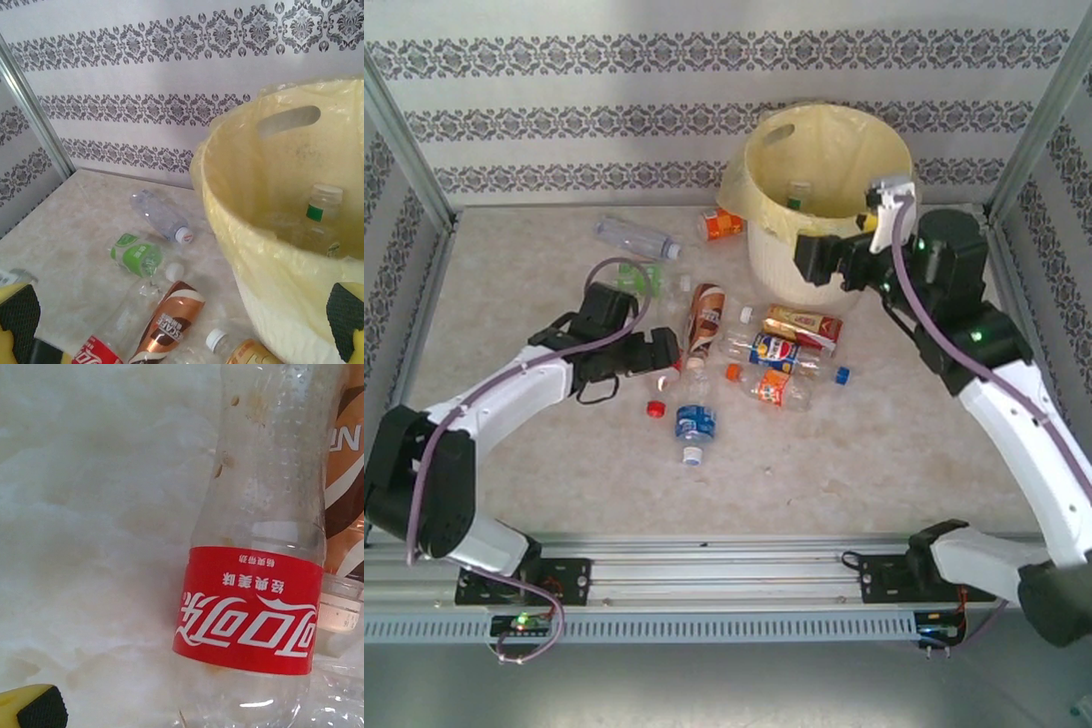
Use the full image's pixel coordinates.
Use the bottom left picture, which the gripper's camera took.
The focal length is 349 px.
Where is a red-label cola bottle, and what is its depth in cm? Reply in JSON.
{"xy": [251, 610], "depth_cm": 13.1}
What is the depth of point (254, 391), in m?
0.152
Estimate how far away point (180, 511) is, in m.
0.184
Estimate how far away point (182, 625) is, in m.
0.145
